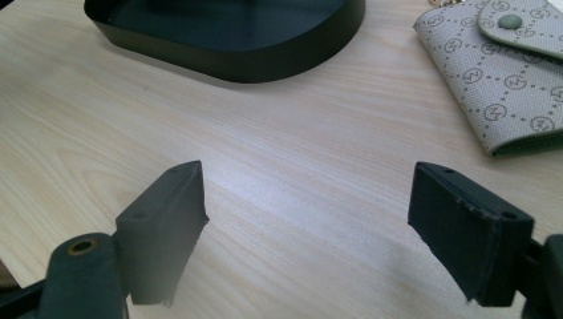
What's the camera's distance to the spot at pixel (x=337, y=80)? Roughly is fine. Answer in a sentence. I'd say 19 cm.
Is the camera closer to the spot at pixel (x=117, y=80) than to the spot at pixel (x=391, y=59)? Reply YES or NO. NO
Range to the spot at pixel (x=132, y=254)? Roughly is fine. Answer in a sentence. I'd say 7 cm.
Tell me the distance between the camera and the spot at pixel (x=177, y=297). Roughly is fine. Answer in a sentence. Its depth is about 14 cm.
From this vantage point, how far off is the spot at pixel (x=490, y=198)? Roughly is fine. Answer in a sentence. Its depth is about 7 cm.
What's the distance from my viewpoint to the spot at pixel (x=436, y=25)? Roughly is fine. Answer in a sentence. That's 17 cm.
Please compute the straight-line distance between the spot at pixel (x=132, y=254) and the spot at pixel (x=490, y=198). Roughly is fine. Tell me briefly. ~9 cm
